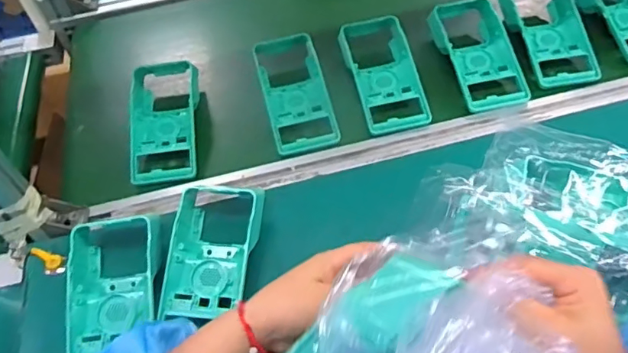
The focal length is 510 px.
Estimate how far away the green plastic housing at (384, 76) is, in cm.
67.8
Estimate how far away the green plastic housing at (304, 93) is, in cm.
67.8
